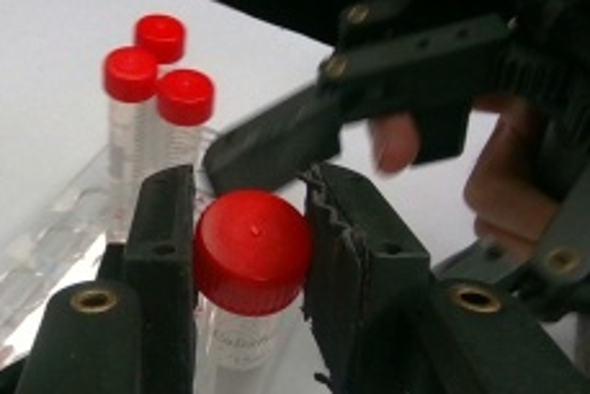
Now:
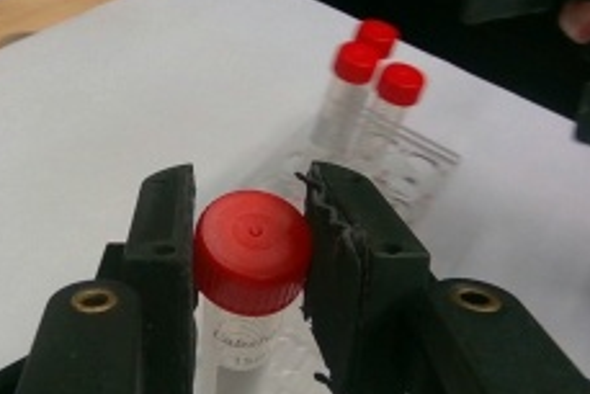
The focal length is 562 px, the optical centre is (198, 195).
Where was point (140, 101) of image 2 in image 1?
out of view
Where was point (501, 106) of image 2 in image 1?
hidden
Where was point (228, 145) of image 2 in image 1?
[47, 172]
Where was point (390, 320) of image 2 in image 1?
on the gripper
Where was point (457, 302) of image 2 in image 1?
on the gripper
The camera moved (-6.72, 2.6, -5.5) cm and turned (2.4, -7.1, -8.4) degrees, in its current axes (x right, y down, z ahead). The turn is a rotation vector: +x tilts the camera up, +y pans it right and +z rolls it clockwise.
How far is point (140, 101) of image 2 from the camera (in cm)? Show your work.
Match in image 1: out of view, so can't triangulate
Depth by eye ≈ 41.7 cm
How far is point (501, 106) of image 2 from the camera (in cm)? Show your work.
Match in image 1: hidden, so can't triangulate
Depth by eye ≈ 46.9 cm
